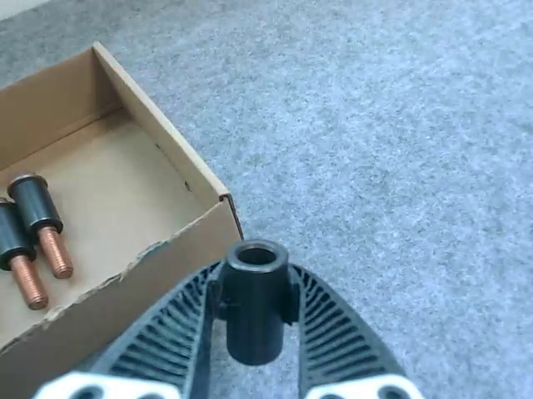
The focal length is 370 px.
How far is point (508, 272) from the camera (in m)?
0.185
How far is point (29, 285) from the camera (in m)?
0.189
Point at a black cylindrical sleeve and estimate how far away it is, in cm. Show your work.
Position in the image: (254, 322)
Edge pixels: (254, 240), (254, 364)
Apparent size = 364 - 240 = 124 px
Real size: about 4.1 cm
Distance = focal length * real size / apparent size = 370 * 4.1 / 124 = 12.2 cm
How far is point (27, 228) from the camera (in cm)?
20.4
